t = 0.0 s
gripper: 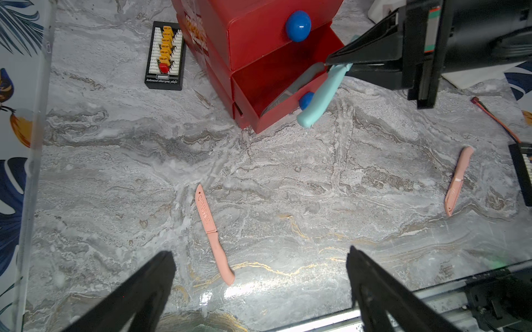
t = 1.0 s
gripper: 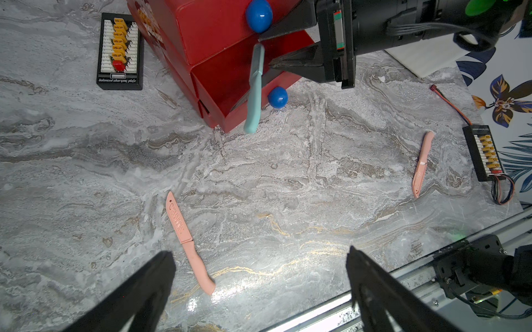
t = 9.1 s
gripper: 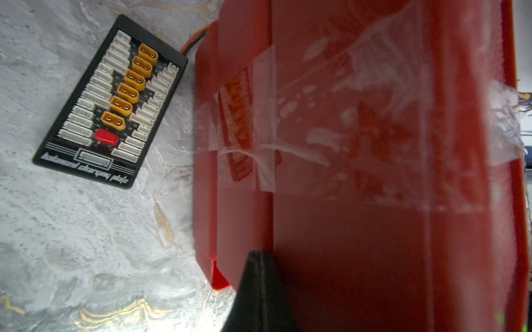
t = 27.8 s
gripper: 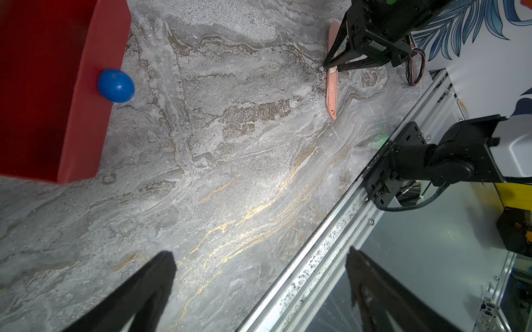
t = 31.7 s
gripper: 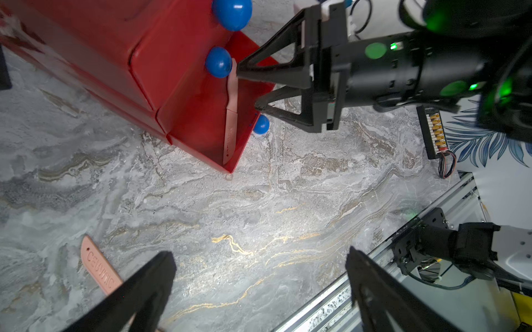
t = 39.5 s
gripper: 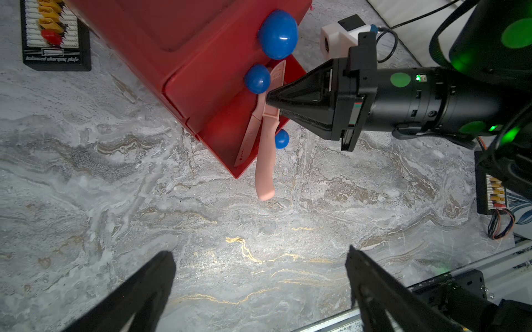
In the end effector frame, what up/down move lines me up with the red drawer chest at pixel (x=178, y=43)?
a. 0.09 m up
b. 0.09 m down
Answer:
a
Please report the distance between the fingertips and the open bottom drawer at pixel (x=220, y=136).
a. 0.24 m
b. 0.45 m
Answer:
a
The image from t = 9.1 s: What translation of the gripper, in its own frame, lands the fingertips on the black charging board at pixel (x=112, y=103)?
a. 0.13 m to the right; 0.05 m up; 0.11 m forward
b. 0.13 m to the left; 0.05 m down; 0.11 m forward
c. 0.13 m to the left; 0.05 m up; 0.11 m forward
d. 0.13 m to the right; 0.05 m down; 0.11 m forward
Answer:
c
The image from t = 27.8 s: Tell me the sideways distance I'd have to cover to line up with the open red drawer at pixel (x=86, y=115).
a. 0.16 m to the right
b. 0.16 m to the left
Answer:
b
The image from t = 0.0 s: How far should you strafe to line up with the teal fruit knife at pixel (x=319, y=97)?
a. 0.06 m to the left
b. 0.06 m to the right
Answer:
b
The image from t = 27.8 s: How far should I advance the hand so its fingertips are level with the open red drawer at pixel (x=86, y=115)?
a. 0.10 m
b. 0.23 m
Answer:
a
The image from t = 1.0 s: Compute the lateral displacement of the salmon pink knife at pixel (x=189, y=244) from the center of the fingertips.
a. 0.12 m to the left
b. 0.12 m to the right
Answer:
a
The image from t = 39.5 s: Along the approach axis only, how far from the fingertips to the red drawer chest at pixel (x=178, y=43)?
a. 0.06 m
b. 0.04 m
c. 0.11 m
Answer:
a
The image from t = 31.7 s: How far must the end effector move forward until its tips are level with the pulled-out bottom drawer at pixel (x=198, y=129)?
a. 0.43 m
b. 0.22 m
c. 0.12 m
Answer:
b
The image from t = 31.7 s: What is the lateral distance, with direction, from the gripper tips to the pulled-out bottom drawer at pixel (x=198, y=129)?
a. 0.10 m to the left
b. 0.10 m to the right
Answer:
a
